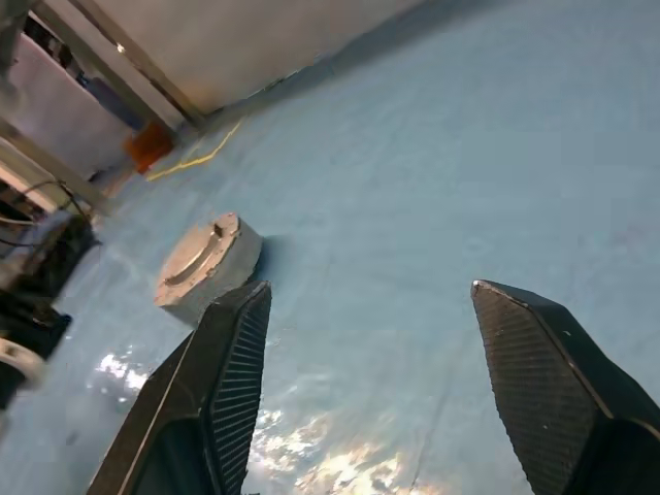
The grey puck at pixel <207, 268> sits 311 mm from the camera.
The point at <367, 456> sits 179 mm from the camera.
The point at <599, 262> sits 172 mm from the camera.
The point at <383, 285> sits 241 mm from the camera.
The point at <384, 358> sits 205 mm from the camera.
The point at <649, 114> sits 205 mm from the camera.
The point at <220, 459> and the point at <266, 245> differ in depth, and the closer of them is the point at <220, 459>.
